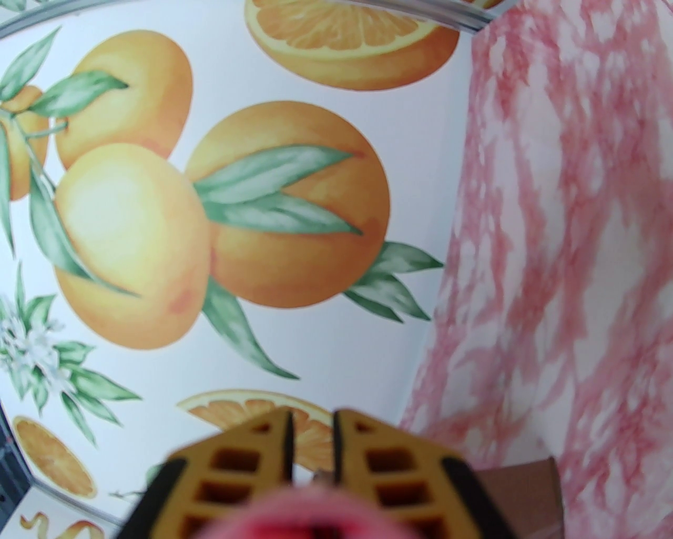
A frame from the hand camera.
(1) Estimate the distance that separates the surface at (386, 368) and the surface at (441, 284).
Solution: 15.3 centimeters
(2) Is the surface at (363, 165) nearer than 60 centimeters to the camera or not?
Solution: yep
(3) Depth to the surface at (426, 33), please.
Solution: 38.8 centimeters
